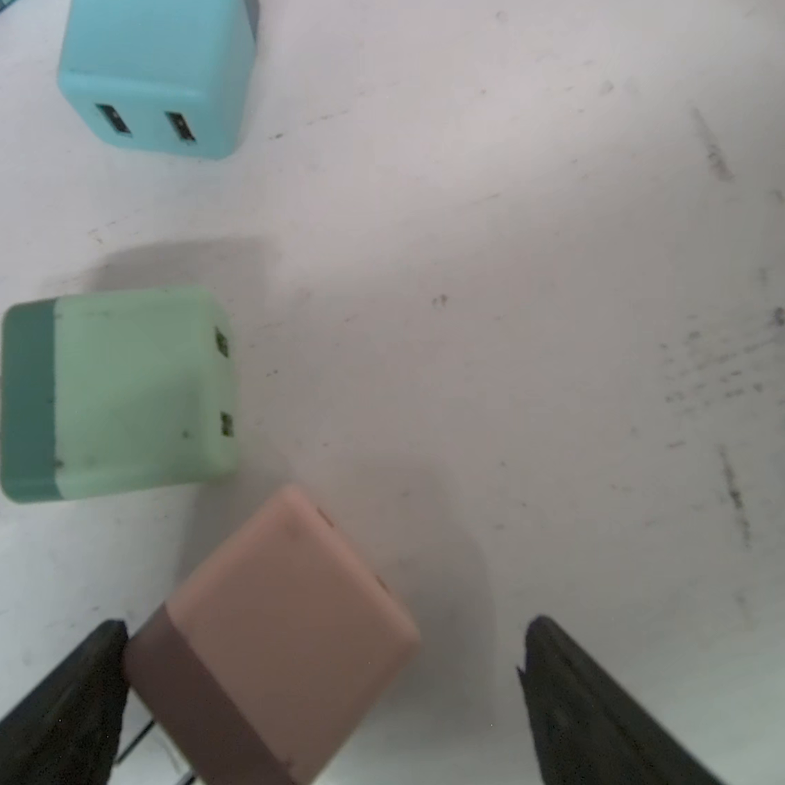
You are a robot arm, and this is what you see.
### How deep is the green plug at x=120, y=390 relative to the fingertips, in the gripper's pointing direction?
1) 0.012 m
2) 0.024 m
2) 0.024 m

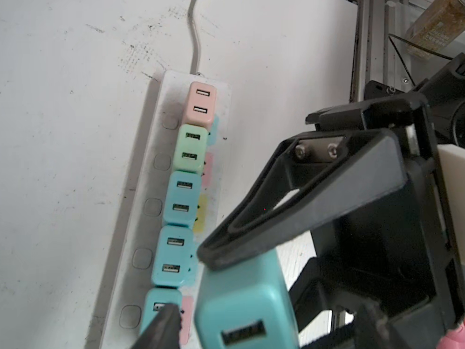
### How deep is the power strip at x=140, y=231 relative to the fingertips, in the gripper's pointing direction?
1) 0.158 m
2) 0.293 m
1) 0.158 m

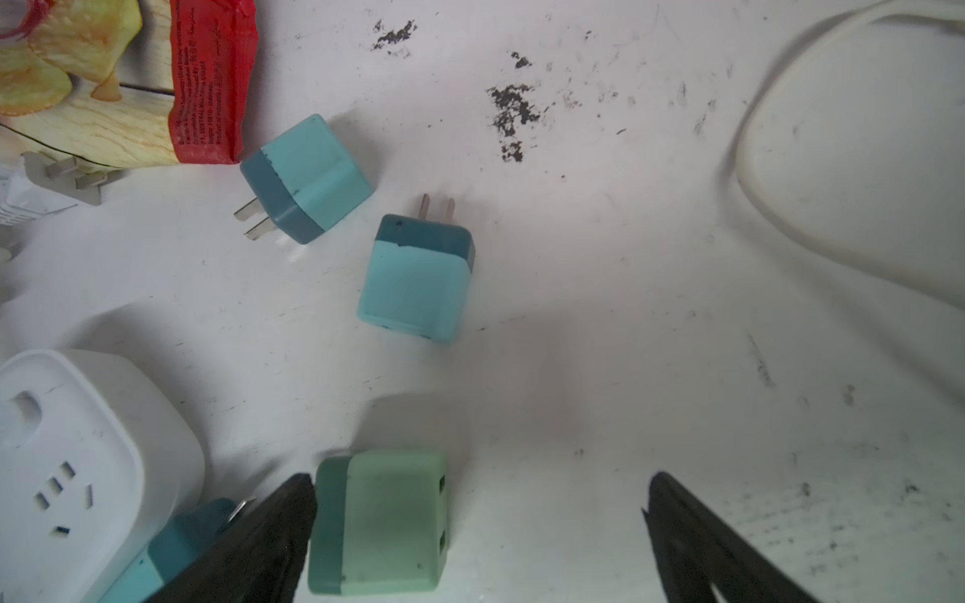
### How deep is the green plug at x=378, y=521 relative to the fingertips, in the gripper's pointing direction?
0.011 m

